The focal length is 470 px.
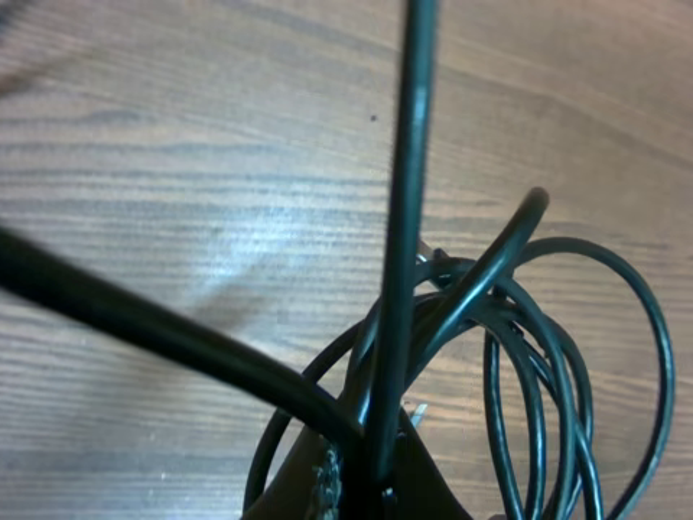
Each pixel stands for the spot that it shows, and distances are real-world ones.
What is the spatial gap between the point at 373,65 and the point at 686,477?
0.448m

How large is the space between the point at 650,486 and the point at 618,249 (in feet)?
0.682

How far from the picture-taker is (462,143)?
0.353m

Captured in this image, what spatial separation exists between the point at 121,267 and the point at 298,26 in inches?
7.61

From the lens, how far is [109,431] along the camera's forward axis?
0.865 ft

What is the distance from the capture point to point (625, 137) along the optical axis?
411 millimetres

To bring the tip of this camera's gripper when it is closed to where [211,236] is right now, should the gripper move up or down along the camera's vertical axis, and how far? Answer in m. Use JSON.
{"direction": "up", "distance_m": 0.048}

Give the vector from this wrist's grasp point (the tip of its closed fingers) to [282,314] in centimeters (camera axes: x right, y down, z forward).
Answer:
(-4.4, 0.0, 20.4)

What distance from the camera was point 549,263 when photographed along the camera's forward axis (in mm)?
372

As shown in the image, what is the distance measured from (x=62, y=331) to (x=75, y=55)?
156mm

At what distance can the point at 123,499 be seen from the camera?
0.263 metres

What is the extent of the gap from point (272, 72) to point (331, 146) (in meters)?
0.060

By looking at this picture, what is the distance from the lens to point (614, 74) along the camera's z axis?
1.354 feet

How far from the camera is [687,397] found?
41.2 centimetres

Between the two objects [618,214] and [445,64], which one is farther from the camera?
[618,214]

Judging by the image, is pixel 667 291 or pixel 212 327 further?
pixel 667 291

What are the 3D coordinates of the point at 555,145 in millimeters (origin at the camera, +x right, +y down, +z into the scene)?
(175, -96, 383)

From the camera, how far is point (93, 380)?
26.3 centimetres

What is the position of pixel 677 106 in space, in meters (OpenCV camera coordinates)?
(0.324, -0.150, 0.438)

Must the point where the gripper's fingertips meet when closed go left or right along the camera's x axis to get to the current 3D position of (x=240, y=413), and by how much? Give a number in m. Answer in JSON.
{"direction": "left", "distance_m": 0.068}

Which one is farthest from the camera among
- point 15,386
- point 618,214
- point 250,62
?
point 618,214

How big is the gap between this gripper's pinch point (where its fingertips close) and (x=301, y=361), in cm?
21.1

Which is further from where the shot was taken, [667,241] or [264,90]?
[667,241]

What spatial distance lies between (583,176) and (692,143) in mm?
153

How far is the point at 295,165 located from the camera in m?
0.309

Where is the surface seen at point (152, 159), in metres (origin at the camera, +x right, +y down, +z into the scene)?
(-0.114, -0.059, 0.282)

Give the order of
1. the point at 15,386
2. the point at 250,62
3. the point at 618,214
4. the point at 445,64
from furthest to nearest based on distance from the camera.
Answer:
the point at 618,214 → the point at 445,64 → the point at 250,62 → the point at 15,386
